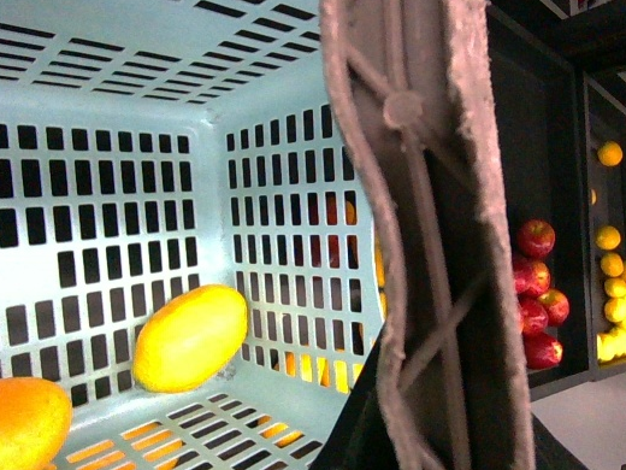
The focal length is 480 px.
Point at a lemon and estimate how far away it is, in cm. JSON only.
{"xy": [189, 336], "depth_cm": 30.6}
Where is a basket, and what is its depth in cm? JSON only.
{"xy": [93, 81], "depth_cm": 26.6}
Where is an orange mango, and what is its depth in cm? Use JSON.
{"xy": [22, 436], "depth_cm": 22.9}
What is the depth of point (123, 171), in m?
0.31
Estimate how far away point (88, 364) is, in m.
0.30
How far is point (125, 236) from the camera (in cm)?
31.0
